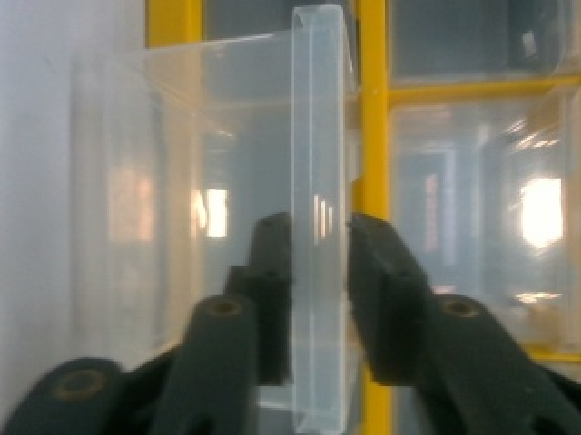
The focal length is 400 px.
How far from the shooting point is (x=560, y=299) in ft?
0.575

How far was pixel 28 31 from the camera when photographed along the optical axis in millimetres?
129

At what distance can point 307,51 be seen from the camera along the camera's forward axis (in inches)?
3.41

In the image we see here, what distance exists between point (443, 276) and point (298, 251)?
0.129 meters

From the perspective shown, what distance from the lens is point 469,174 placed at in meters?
0.189

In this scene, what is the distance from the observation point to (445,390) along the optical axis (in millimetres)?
54

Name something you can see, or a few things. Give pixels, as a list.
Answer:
- clear drawer (200, 209)

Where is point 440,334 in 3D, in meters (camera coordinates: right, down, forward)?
(0.023, 0.018, 0.061)

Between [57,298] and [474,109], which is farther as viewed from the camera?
[474,109]

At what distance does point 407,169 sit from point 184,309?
5.23 inches

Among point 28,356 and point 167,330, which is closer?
point 28,356

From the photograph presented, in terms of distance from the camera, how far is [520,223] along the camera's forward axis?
185 millimetres

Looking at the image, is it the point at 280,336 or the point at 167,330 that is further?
the point at 167,330

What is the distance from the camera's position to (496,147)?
0.186 m

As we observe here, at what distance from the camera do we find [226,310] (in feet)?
0.230

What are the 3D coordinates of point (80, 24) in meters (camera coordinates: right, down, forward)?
(-0.083, -0.077, 0.154)

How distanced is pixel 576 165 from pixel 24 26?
8.61 inches

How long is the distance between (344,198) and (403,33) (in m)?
0.140
